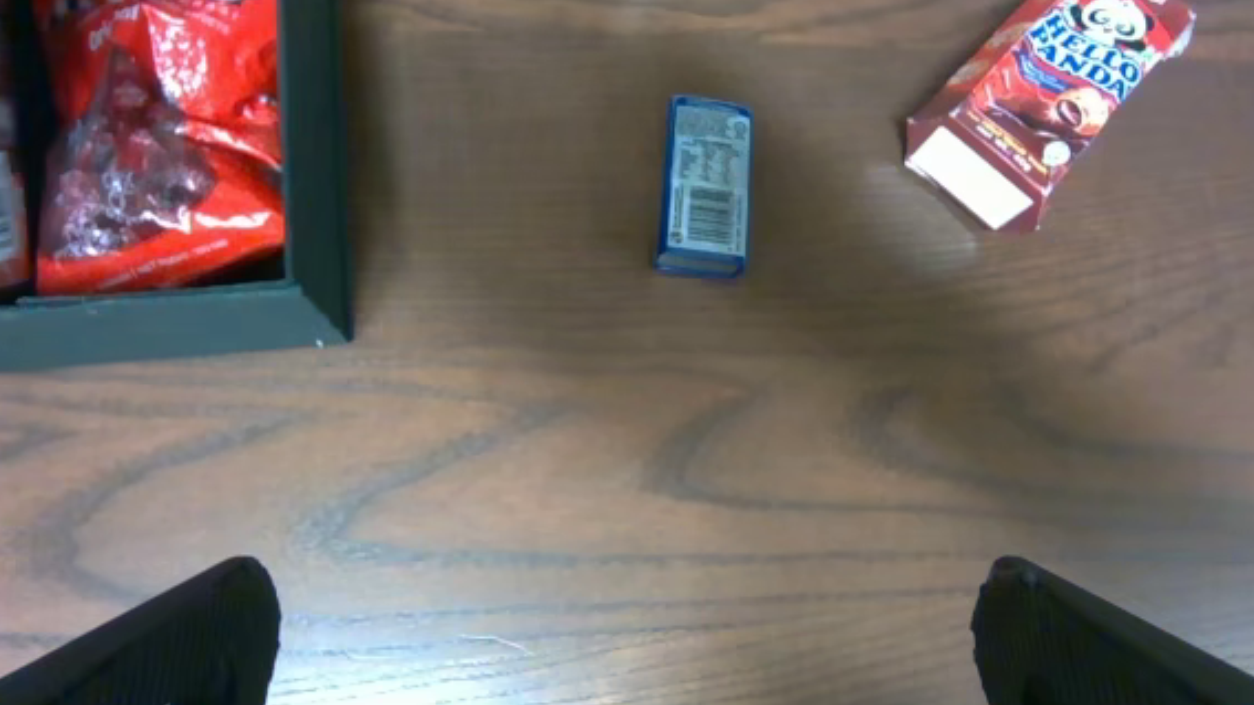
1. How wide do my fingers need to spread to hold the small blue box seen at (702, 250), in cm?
About 3.7 centimeters.
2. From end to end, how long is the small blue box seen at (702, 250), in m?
It's about 0.079 meters long.
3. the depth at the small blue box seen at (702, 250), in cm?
It's 30.7 centimeters away.
